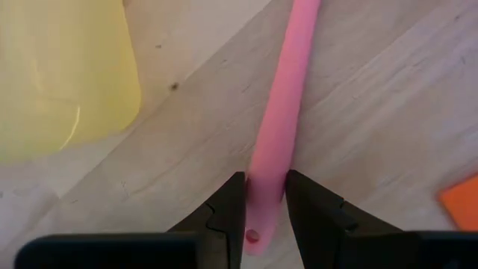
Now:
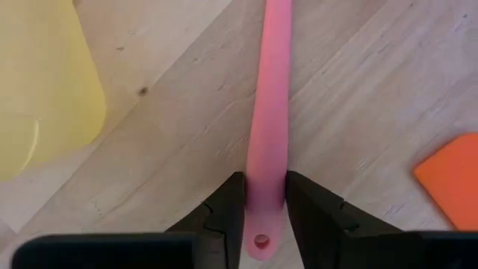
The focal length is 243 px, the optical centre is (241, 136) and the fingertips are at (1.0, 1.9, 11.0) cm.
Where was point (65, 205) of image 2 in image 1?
[99, 181]
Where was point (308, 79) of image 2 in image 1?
[333, 88]
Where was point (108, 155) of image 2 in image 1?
[139, 142]
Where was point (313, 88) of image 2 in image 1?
[337, 98]
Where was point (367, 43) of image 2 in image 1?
[402, 55]
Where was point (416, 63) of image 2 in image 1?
[459, 80]
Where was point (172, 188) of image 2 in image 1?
[190, 179]
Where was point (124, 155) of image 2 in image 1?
[152, 143]
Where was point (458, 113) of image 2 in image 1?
out of view
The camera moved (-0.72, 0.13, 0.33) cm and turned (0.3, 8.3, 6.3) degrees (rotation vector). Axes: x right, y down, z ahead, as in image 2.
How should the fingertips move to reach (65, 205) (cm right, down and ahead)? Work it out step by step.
Same point in image 1: (99, 181)
Lens distortion: small
Corrected for the turn = (99, 181) rotated by (-0.3, -8.3, -6.3) degrees = (54, 206)
Disparity in x = 54 - 65 = -11 px
Pixels from centre = 54 - 241 = -187 px
Depth = (focal length * move right - pixels from centre * move ahead) / disparity = (243 * (-0.72) - (-187) * 0.33) / (-11) = (-174.96 - (-61.71)) / (-11) = -113.25 / (-11) = 10.3 cm
Right of the camera ~ -7.6 cm
Down from the camera ~ 3.0 cm
Offset = (right, down, depth) - fingertips = (-7.6, 3.0, 10.3) - (1.0, 1.9, 11.0) = (-8.6, 1.1, -0.7) cm
Is that point where the fingertips would close? no
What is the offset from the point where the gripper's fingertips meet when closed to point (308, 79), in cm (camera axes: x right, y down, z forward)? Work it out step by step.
Same point in image 1: (333, 88)
Lens distortion: small
Corrected for the turn = (333, 88) rotated by (-0.3, -8.3, -6.3) degrees = (289, 84)
Disparity in x = 289 - 308 = -19 px
Pixels from centre = 289 - 241 = 48 px
Depth = (focal length * move right - pixels from centre * move ahead) / disparity = (243 * (-0.72) - 48 * 0.33) / (-19) = (-174.96 - 15.84) / (-19) = -190.8 / (-19) = 10.0 cm
Right of the camera = (x - centre x) * depth / focal length = (308 - 241) * 10.0 / 243 = 2.8 cm
Down from the camera = (y - centre y) * depth / focal length = (79 - 136) * 10.0 / 243 = -2.3 cm
Offset = (right, down, depth) - fingertips = (2.8, -2.3, 10.0) - (1.0, 1.9, 11.0) = (1.8, -4.2, -1.0) cm
Is that point where the fingertips would close? no
